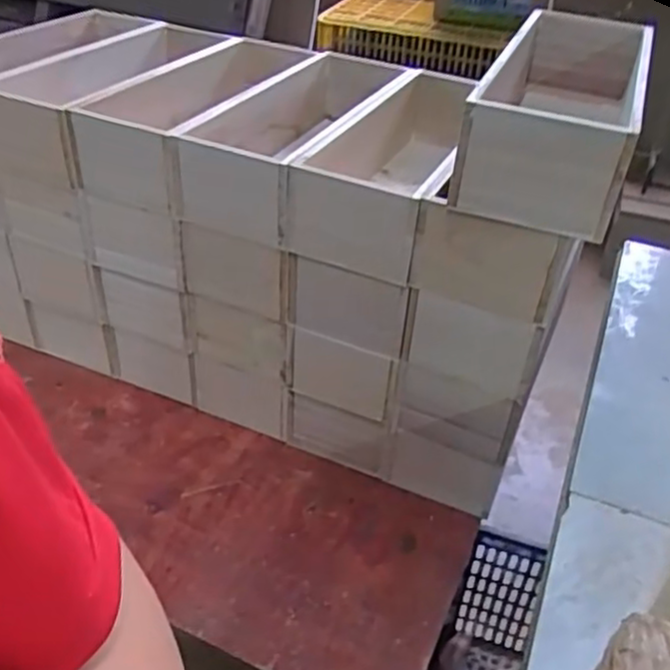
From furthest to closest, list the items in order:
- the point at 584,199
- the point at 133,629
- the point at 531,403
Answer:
the point at 531,403
the point at 584,199
the point at 133,629

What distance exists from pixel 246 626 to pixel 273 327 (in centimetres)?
29.9

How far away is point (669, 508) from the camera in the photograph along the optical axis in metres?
0.494

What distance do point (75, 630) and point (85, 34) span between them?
3.324ft

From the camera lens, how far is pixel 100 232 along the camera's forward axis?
2.557 feet

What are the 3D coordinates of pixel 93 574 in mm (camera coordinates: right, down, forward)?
(-81, 80, 234)

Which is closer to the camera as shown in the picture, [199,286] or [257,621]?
[257,621]

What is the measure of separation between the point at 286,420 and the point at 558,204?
16.77 inches

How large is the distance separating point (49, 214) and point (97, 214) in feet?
0.234

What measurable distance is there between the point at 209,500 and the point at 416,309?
32.4 centimetres

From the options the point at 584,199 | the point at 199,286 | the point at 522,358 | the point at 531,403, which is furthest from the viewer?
the point at 531,403

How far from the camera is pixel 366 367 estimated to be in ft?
2.396

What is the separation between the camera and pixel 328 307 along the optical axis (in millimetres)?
703

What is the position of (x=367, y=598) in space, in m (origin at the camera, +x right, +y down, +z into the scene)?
(0.033, 0.264, 0.699)

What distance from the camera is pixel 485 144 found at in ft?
1.763

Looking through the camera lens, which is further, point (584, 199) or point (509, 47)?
point (509, 47)

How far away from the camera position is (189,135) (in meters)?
0.667

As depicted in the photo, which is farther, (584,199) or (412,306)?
(412,306)

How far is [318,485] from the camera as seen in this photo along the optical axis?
0.803 meters

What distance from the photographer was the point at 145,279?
0.794 metres

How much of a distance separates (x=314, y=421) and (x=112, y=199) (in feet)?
1.087

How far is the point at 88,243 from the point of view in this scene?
79.4cm

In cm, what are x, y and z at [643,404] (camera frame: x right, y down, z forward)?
(25.9, 5.9, 58.6)
